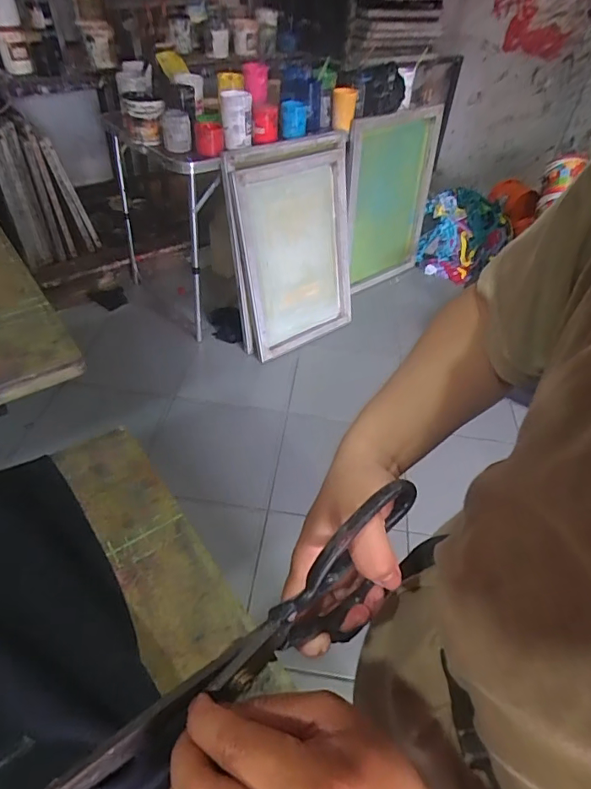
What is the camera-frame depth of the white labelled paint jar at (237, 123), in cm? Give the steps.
Opposite edges: (235, 89), (234, 150)
True span across the line of sight ≈ 19.1 cm
Apparent span = √((235 - 234)² + (150 - 89)²) = 61 px
Focal length ≈ 470 px
Depth = focal length × true span / apparent span = 470 × 19.1 / 61 = 147.2 cm
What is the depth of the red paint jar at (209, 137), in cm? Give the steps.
Opposite edges: (209, 121), (209, 158)
True span across the line of sight ≈ 11.7 cm
Apparent span = 158 - 121 = 37 px
Depth = focal length × true span / apparent span = 470 × 11.7 / 37 = 148.6 cm
